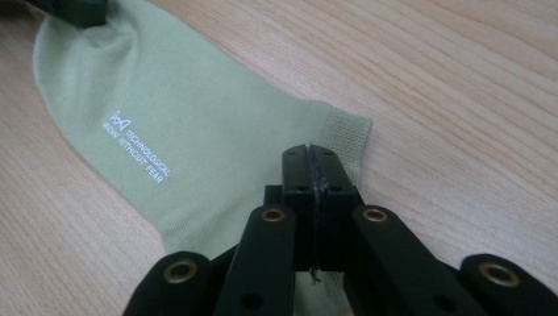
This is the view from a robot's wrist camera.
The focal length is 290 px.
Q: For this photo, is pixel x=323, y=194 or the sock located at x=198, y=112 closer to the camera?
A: pixel x=323, y=194
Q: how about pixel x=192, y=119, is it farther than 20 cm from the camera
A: nope
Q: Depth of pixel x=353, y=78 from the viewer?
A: 13.3 cm
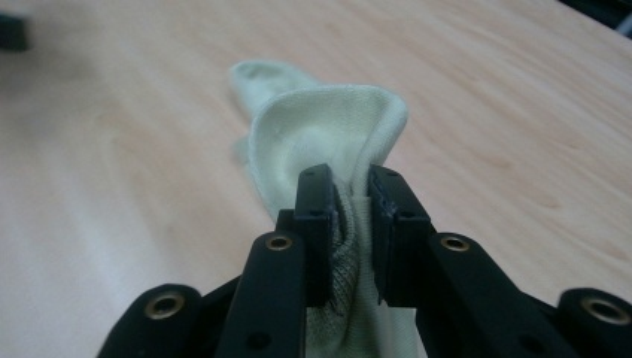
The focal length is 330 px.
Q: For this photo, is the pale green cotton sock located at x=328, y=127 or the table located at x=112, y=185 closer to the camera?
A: the pale green cotton sock
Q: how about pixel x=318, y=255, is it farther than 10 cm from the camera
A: nope
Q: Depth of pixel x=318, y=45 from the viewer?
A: 30.9 cm
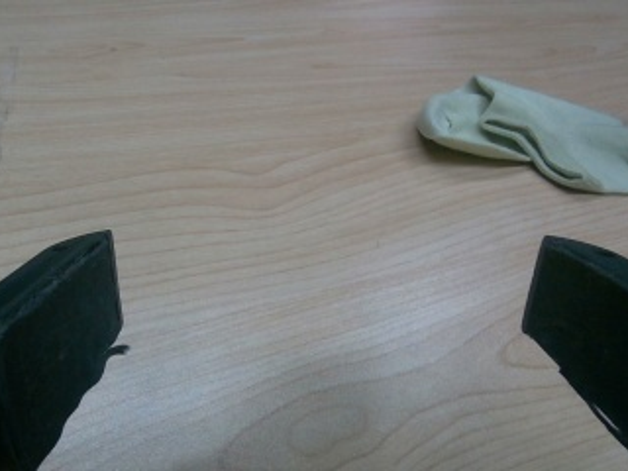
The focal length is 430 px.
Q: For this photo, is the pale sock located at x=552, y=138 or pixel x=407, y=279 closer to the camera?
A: pixel x=407, y=279
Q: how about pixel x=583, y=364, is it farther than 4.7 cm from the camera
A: yep
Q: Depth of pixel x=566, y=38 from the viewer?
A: 39.3 cm
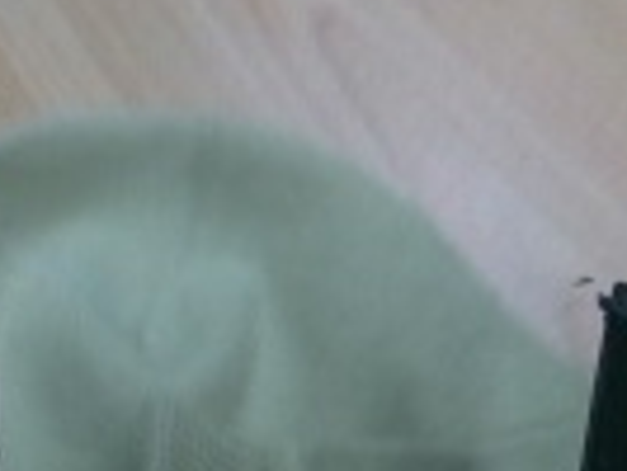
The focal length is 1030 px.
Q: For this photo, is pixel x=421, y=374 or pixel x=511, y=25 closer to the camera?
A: pixel x=421, y=374
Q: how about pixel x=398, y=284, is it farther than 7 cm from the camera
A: yep
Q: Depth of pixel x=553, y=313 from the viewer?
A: 14.1 cm
